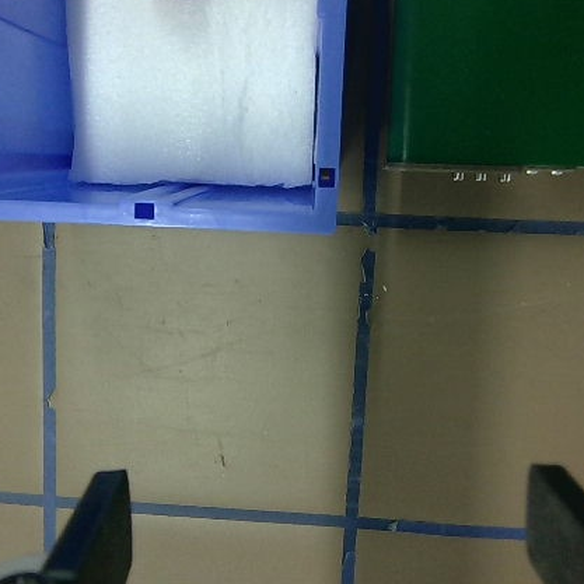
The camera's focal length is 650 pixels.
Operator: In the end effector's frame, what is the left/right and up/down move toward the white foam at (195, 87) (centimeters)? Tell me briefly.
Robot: The gripper should go 6.6 cm left and 13.4 cm up.
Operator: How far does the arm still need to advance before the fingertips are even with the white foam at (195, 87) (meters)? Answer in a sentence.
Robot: The approach depth from the fingertips to the white foam at (195, 87) is about 0.290 m.
